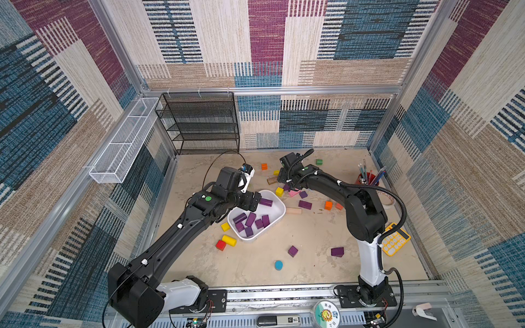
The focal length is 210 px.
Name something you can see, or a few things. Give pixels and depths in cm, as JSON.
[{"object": "purple cube", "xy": [292, 251], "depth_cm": 84.5}, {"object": "white wire mesh basket", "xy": [116, 161], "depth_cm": 72.6}, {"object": "blue round disc block", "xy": [278, 264], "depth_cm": 80.5}, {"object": "small yellow cube block", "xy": [225, 227], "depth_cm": 91.3}, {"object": "yellow cylinder block", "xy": [232, 242], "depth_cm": 87.2}, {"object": "red cube block", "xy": [221, 245], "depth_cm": 87.1}]
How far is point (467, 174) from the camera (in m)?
0.678
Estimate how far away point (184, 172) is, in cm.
113.4
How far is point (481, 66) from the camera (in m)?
0.626
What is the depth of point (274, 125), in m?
1.145
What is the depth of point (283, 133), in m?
1.191
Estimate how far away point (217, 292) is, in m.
0.767
